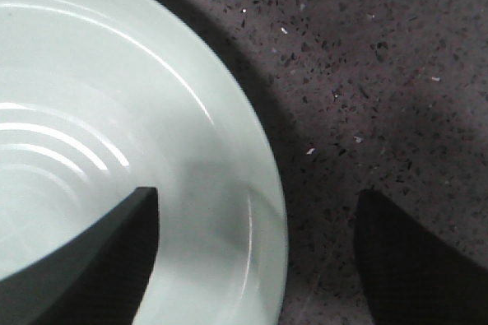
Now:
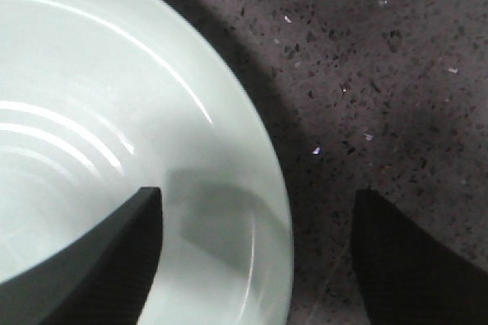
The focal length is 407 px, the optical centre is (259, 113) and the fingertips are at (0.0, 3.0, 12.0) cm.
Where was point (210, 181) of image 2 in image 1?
[211, 178]
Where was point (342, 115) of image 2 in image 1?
[334, 119]
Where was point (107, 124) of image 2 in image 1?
[116, 124]
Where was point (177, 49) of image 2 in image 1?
[182, 56]
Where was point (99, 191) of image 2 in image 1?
[107, 186]
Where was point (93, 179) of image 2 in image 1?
[102, 175]
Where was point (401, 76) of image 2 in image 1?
[388, 84]
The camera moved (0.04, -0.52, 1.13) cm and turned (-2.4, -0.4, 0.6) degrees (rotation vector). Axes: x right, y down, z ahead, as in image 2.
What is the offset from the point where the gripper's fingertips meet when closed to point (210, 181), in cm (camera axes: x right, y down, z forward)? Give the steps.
Same point in image 1: (211, 178)
Lens distortion: small
With the camera's turn undone = (211, 178) rotated by (2.4, 0.4, -0.6) degrees = (215, 161)
Parallax in y = 161 - 181 = -20 px
Pixels from centre = 161 - 113 = 48 px
Depth = (focal length * move down - pixels from centre * move ahead) / parallax = (407 * (-0.52) - 48 * 1.13) / (-20) = (-211.64 - 54.24) / (-20) = -265.88 / (-20) = 13.3 cm
Right of the camera = (x - centre x) * depth / focal length = (210 - 259) * 13.3 / 407 = -1.6 cm
Down from the camera = (y - centre y) * depth / focal length = (181 - 113) * 13.3 / 407 = 2.2 cm
Offset = (right, down, depth) - fingertips = (-1.6, 2.2, 13.3) - (0.0, 3.0, 12.0) = (-1.6, -0.8, 1.3) cm
If I closed now, would that point be between the fingertips? maybe
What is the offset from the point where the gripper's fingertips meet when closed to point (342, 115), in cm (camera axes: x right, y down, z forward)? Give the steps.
Same point in image 1: (334, 119)
Lens distortion: small
With the camera's turn undone = (334, 119) rotated by (2.4, 0.4, -0.6) degrees = (337, 101)
Parallax in y = 101 - 115 = -14 px
Pixels from centre = 101 - 113 = -12 px
Depth = (focal length * move down - pixels from centre * move ahead) / parallax = (407 * (-0.52) - (-12) * 1.13) / (-14) = (-211.64 - (-13.56)) / (-14) = -198.08 / (-14) = 14.1 cm
Right of the camera = (x - centre x) * depth / focal length = (342 - 259) * 14.1 / 407 = 2.9 cm
Down from the camera = (y - centre y) * depth / focal length = (115 - 113) * 14.1 / 407 = 0.1 cm
Offset = (right, down, depth) - fingertips = (2.9, 0.1, 14.1) - (0.0, 3.0, 12.0) = (2.9, -2.9, 2.1) cm
If I closed now, would that point be between the fingertips? no
